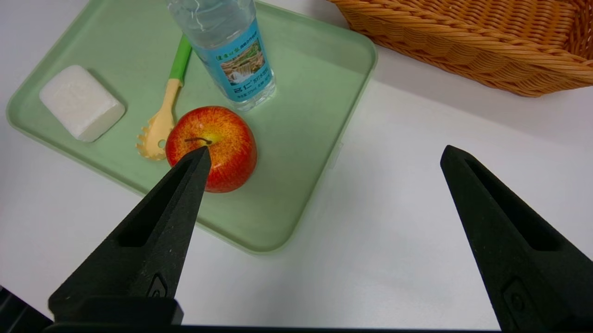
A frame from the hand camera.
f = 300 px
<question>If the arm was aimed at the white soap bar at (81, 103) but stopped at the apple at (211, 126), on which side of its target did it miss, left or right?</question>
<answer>Right.</answer>
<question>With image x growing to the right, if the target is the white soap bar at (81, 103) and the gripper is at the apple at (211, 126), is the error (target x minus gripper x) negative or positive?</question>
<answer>Negative.</answer>
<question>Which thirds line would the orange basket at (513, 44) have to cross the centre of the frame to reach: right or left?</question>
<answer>Left.</answer>
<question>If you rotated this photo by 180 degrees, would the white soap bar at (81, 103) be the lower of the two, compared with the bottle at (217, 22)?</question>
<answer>No.</answer>
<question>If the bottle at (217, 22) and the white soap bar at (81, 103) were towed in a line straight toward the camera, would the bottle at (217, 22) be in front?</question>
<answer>Yes.</answer>
